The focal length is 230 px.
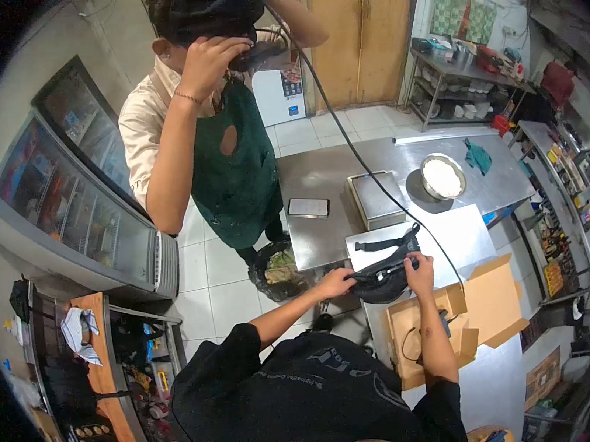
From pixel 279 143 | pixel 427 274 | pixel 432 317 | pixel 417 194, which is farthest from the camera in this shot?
pixel 279 143

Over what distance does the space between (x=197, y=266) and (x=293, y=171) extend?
4.146 ft

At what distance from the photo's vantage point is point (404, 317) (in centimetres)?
60.5

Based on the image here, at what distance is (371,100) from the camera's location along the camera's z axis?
217.9cm

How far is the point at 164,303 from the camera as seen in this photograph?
4.844ft

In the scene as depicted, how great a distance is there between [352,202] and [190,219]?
152.4 cm

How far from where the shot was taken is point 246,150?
680 mm

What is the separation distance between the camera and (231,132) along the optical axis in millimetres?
590

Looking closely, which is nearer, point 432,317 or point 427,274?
point 432,317

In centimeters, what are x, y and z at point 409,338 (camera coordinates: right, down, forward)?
(35.2, 37.3, 57.2)

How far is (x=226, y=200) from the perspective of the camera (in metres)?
0.776

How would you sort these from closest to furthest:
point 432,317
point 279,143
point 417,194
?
point 432,317
point 417,194
point 279,143

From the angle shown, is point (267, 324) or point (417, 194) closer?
point (267, 324)

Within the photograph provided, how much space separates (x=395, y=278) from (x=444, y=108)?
2.150 metres

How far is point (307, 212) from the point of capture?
903 millimetres

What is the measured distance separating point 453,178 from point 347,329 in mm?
1105

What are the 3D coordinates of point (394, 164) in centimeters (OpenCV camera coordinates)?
(47.3, -27.4, 99.1)

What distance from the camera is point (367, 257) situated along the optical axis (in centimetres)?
70.2

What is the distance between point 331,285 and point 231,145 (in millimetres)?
479

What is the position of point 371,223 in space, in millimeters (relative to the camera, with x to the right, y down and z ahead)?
(283, 9, 802)

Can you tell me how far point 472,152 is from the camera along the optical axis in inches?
35.92

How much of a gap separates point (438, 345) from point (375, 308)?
0.857 ft

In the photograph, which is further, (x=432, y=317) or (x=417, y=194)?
(x=417, y=194)
